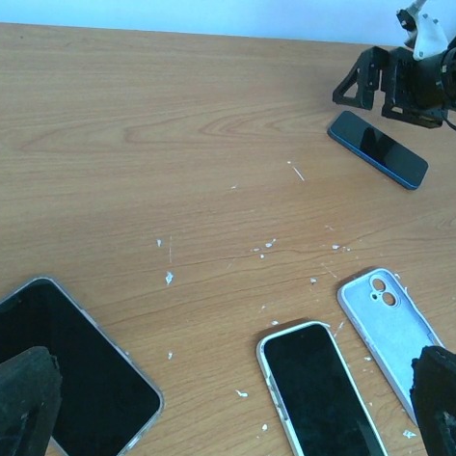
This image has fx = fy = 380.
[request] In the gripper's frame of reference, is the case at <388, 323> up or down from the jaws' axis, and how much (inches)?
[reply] down by 7.0 inches
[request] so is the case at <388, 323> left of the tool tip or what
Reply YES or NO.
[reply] NO
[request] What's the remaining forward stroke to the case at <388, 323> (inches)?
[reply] about 9.7 inches
